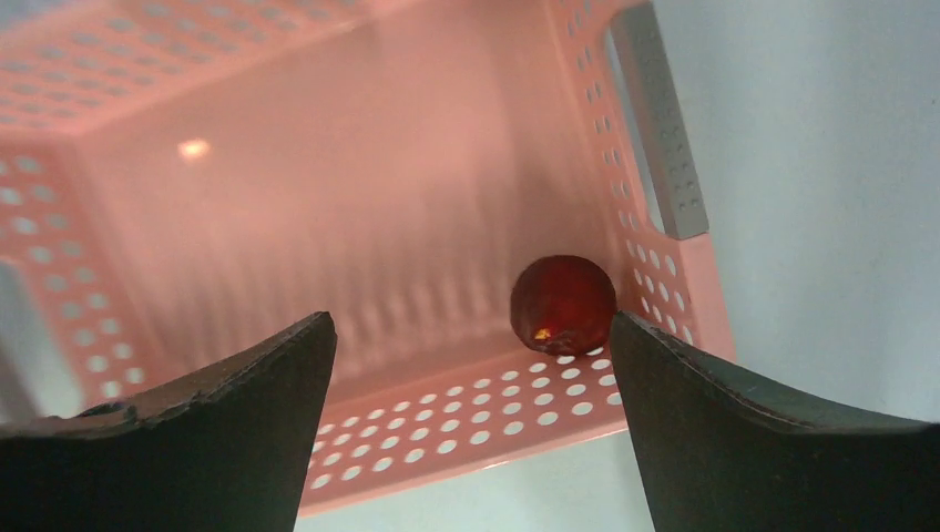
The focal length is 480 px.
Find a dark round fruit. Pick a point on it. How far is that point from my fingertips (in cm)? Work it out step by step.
Where the fingertips would meet: pixel (472, 323), depth ≈ 14.9 cm
Dark round fruit: pixel (562, 299), depth ≈ 22.2 cm
Ahead = object depth − fingertip depth = 22.2 − 14.9 = 7.3 cm
Right of the fingertips ≈ 4.2 cm
Down from the fingertips ≈ -0.2 cm
Straight-line distance = √(ahead² + right² + down²) = √(7.3² + 4.2² + (-0.2)²) = 8.4 cm
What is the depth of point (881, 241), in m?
0.243
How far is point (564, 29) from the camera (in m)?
0.225
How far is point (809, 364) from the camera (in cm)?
25.7
